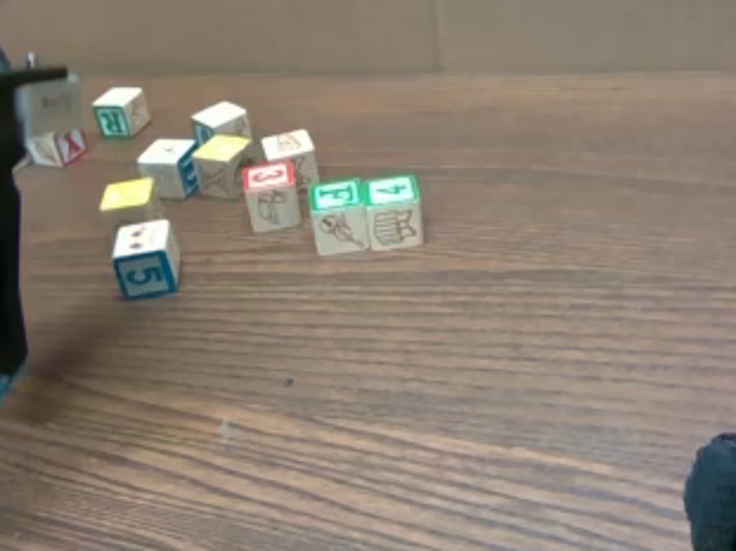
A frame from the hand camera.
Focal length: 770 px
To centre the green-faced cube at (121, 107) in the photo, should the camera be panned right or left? left
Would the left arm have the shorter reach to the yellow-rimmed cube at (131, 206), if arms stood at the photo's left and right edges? yes
